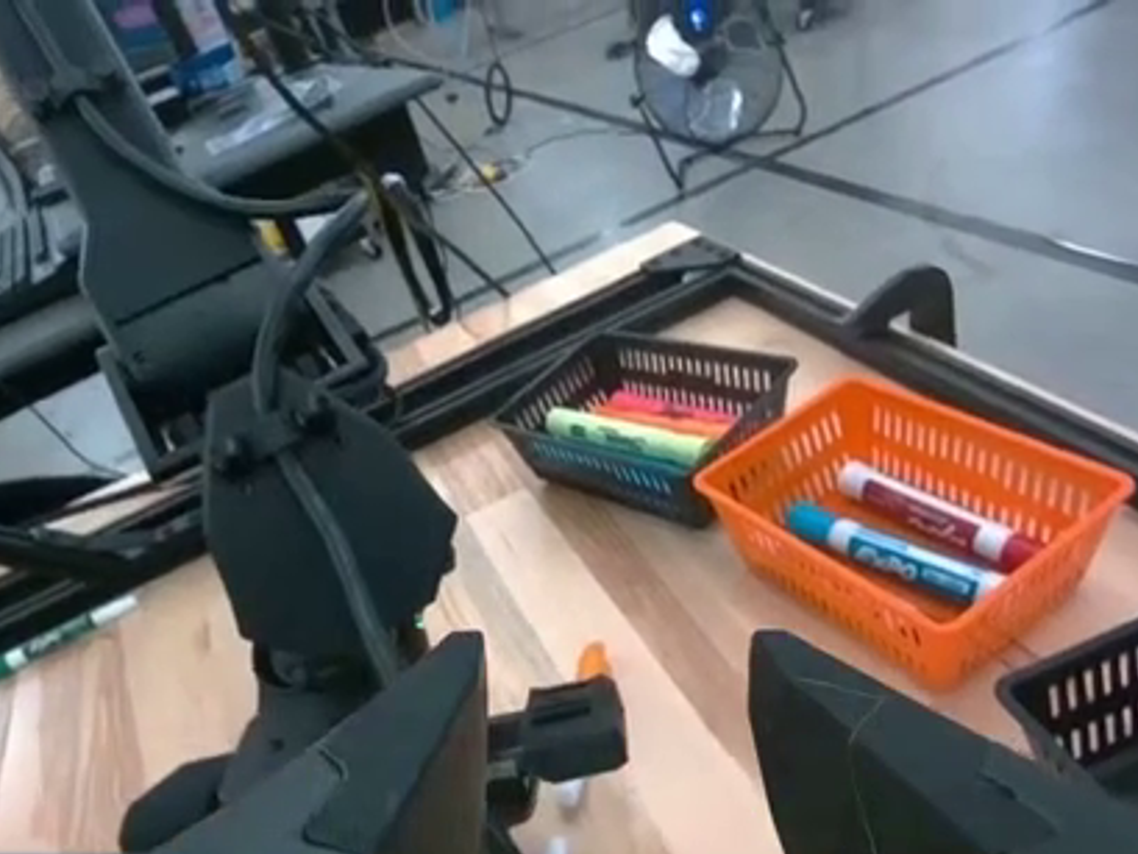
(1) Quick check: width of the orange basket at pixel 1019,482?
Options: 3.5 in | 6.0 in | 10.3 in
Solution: 6.0 in
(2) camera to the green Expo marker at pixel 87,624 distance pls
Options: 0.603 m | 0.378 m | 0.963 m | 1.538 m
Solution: 0.603 m
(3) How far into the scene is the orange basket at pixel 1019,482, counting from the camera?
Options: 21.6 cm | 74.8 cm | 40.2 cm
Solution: 40.2 cm
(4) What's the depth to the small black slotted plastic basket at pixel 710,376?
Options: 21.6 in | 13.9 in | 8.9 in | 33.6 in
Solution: 21.6 in
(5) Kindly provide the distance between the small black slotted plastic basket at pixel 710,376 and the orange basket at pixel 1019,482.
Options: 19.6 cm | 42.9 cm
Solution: 19.6 cm
